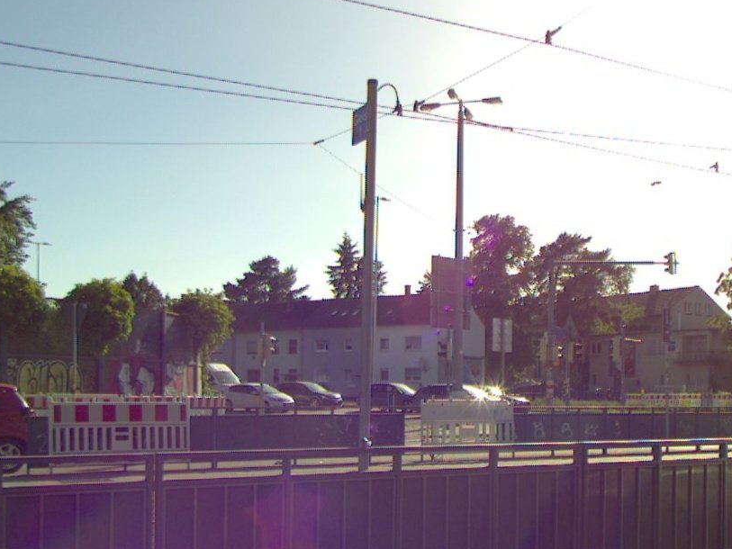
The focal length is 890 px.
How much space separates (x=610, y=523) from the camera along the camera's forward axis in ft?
19.2

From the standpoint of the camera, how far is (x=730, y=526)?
21.3 ft

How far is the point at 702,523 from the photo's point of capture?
6.35 metres

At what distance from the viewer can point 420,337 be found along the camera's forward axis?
7842 cm

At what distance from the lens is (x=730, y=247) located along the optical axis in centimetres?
7612

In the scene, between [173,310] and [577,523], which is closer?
[577,523]

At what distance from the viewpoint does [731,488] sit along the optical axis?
653cm

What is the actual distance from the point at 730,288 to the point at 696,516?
239ft

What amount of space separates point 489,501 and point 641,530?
142cm

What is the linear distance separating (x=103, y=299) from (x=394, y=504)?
67.9ft

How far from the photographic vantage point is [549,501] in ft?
18.9

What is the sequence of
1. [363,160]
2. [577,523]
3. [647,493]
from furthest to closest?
1. [647,493]
2. [577,523]
3. [363,160]

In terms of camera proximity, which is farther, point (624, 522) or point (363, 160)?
point (624, 522)

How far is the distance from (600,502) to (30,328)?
66.8ft

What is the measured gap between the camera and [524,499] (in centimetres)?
557

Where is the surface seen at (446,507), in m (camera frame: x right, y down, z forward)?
(0.49, 1.37, 5.29)

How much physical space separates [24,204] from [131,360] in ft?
96.0

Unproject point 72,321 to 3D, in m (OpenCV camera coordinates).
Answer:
(-8.01, 1.29, 24.57)

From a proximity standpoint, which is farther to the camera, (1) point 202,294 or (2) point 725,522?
(1) point 202,294

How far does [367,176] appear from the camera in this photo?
16.9ft

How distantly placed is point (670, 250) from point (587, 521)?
1315 inches

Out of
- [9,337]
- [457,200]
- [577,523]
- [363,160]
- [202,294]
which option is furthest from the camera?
[457,200]

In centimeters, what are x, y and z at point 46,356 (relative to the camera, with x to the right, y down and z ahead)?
(-850, 214, 2388)
